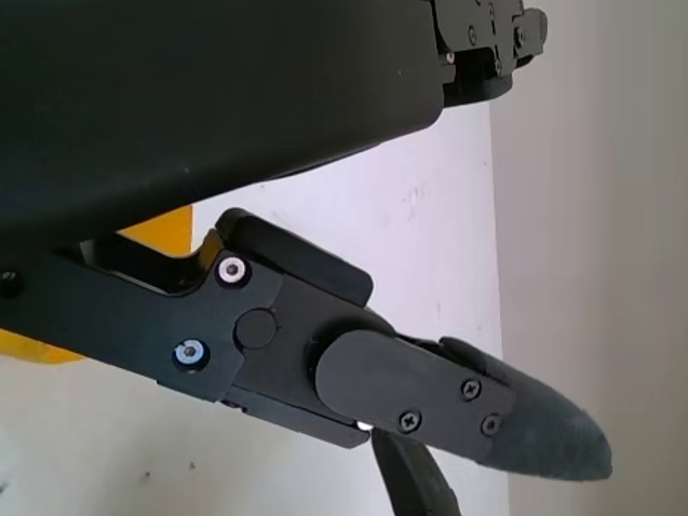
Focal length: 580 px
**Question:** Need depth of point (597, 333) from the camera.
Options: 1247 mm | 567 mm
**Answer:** 567 mm

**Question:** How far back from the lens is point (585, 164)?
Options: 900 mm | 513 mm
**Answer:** 513 mm

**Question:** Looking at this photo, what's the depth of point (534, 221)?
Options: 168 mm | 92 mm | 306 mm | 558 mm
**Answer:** 558 mm

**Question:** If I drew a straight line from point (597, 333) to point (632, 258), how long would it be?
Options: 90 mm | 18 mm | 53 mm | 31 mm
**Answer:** 90 mm

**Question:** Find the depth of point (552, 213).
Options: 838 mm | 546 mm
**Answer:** 546 mm

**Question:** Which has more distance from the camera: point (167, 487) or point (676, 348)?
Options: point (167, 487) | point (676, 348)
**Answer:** point (676, 348)

